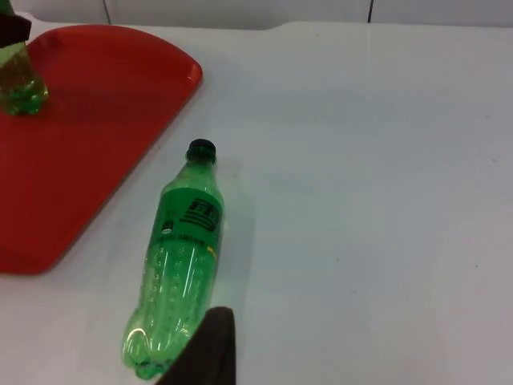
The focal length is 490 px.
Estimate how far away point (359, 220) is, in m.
0.489
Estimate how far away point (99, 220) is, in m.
0.497
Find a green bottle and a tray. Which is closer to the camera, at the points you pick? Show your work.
Green bottle: at (180, 264), depth ~ 39.5 cm
Tray: at (120, 82), depth ~ 63.9 cm
Comparison: 39.5 < 63.9
Closer to the camera: green bottle
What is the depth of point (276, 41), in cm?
69.8
